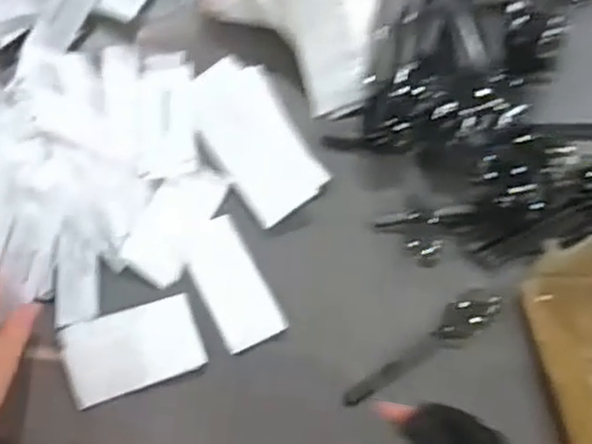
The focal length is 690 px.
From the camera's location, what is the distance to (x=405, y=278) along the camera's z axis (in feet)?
1.747

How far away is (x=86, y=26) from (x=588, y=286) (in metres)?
0.417

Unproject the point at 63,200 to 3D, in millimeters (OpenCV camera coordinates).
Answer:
(-168, -17, 490)

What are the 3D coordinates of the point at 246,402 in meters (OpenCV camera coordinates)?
(-0.035, 0.129, 0.489)

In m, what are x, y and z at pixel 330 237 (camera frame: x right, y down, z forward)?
(0.022, 0.014, 0.536)

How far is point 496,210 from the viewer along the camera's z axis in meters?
0.550

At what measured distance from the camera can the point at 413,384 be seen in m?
0.516

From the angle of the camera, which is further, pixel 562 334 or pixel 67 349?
pixel 562 334

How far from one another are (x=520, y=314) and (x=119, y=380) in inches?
11.58

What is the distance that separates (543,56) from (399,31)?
0.377 feet

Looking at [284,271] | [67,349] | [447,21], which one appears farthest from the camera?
[447,21]

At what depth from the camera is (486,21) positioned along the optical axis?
60.6cm

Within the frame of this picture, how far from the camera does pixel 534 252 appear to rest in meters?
0.559

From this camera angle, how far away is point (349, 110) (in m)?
0.573

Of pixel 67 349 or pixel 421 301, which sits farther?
pixel 421 301

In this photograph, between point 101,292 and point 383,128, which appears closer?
point 101,292

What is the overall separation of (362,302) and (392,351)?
0.041m

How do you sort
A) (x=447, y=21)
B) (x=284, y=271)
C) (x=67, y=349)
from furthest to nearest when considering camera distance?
(x=447, y=21) → (x=284, y=271) → (x=67, y=349)

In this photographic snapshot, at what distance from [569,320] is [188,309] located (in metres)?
0.267

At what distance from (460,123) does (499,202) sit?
63 millimetres

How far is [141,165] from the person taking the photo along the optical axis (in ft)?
1.705

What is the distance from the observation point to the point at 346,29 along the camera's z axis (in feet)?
1.846

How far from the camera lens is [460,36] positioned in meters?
0.593
